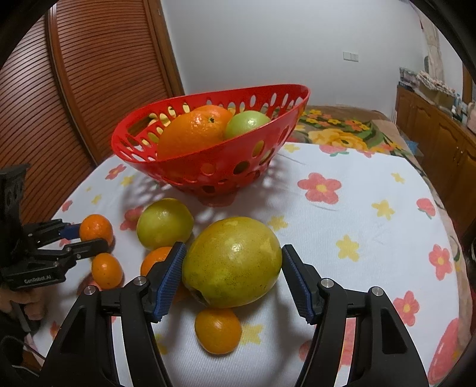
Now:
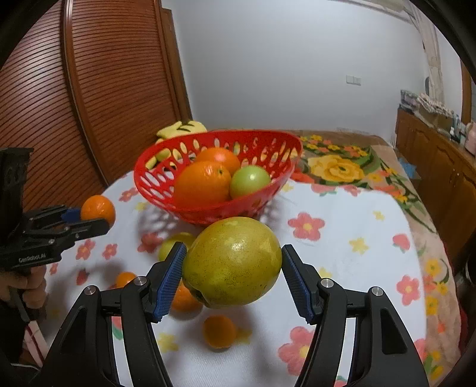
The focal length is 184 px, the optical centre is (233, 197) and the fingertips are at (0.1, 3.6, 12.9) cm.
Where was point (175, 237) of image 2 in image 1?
[160, 203]
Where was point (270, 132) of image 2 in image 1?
[270, 86]
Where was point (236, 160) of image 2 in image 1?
[231, 114]
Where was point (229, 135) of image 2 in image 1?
[223, 95]
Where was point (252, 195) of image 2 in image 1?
[252, 135]
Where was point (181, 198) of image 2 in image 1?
[163, 153]
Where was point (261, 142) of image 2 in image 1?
[260, 97]
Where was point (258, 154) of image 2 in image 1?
[257, 108]
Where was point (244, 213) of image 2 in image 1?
[244, 165]
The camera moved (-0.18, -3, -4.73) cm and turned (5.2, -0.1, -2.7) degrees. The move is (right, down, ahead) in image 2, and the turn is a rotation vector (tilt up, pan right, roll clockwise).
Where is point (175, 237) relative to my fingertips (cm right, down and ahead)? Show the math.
In image 1: (160, 203)
Lens distortion: too large to triangulate
Depth by eye ≈ 19.9 cm
Right of the camera ≈ -6.5 cm
Down from the camera ≈ 4.6 cm
From the fingertips = (right, down, depth) - fingertips = (-6.5, 4.6, 19.9) - (0.1, 3.6, 12.9) = (-6.6, 1.0, 7.0) cm
Between the fingers? no
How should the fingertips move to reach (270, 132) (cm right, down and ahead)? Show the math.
In image 1: (270, 86)
Lens distortion: too large to triangulate
Depth by eye ≈ 30.1 cm
Right of the camera ≈ 6.6 cm
Down from the camera ≈ -11.2 cm
From the fingertips = (right, down, depth) - fingertips = (6.6, -11.2, 30.1) - (0.1, 3.6, 12.9) = (6.5, -14.8, 17.2) cm
Between the fingers? no
